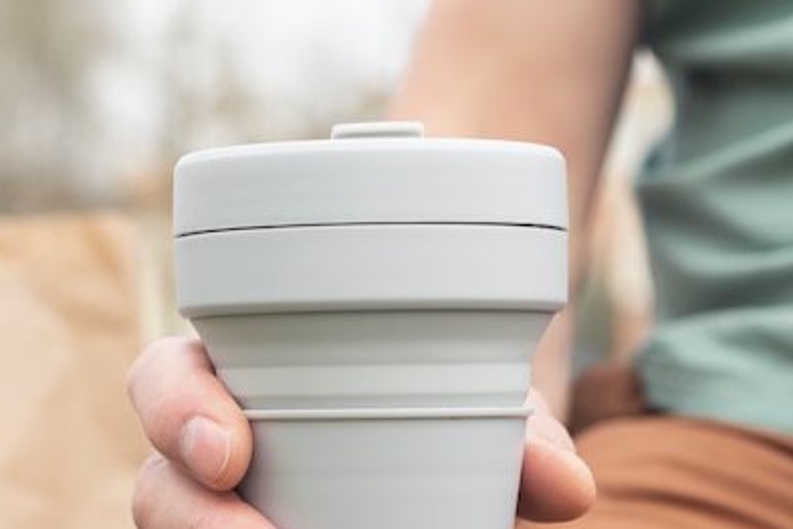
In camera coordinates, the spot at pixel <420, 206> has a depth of 58.0 cm.
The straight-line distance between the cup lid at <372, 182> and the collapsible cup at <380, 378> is 4.8 cm.
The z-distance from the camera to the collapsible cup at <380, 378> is 59.4 cm.
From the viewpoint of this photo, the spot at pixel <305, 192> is 58.1 cm away.
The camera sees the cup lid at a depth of 57.9 cm.
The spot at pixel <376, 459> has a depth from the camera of 59.6 cm.
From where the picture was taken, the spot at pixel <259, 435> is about 61.1 cm away.
